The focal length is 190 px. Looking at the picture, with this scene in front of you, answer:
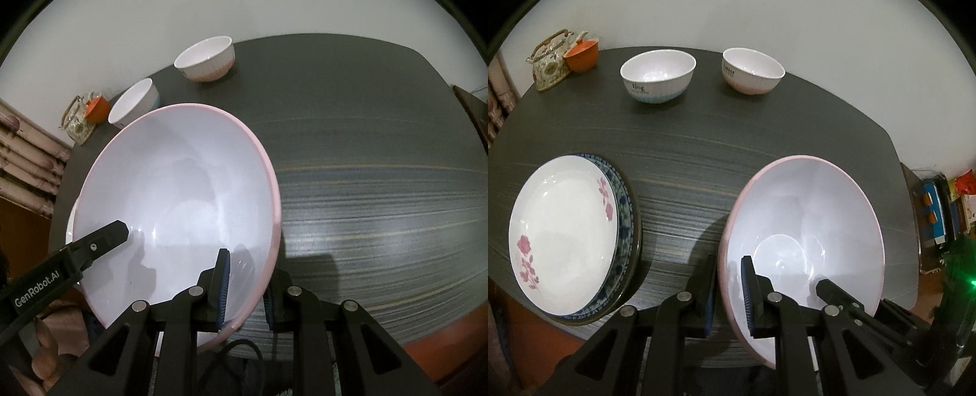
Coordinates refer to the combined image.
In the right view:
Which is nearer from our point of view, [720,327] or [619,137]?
[720,327]

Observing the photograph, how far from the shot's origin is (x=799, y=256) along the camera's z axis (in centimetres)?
17.1

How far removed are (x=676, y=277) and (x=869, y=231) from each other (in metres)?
0.190

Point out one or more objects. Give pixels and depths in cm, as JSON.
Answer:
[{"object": "bench", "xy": [702, 153], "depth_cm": 22.5}, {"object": "big pink bowl", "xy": [805, 238], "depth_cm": 17.2}]

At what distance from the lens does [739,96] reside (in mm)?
283

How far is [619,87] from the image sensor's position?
23.6 centimetres

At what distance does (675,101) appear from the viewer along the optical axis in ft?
0.814

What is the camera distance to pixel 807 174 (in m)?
0.145

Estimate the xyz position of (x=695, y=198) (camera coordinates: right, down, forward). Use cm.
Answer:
(-3.7, -1.3, 20.4)

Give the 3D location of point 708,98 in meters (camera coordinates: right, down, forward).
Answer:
(-0.034, -0.182, 0.265)

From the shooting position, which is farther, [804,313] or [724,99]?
[724,99]

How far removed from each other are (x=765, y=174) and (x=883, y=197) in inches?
13.45

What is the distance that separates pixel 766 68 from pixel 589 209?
1.203 ft

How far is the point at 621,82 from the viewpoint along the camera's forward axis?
24.2 cm

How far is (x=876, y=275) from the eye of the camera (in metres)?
0.123

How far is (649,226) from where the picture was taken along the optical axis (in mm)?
182

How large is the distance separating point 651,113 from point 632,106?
4.2 cm

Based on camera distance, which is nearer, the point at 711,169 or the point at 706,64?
the point at 711,169
